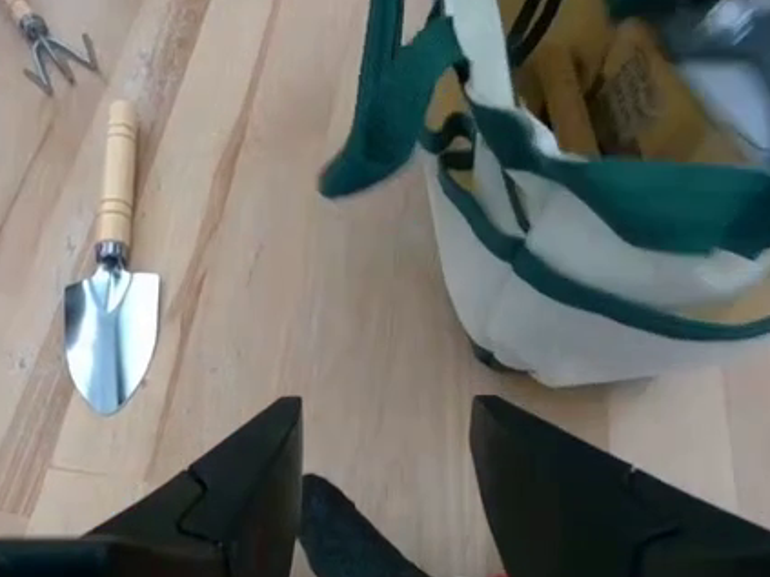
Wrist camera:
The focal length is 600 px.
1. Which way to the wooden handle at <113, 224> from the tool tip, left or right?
Left.
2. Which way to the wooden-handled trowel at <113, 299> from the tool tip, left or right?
Left.
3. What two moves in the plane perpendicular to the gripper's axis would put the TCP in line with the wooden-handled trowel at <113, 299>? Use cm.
Left: 11.5 cm, down: 3.4 cm.
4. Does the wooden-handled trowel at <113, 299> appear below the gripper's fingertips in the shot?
No.
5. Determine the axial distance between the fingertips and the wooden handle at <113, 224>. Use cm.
19.4 cm.
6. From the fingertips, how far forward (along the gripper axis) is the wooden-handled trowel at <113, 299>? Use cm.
17.4 cm.
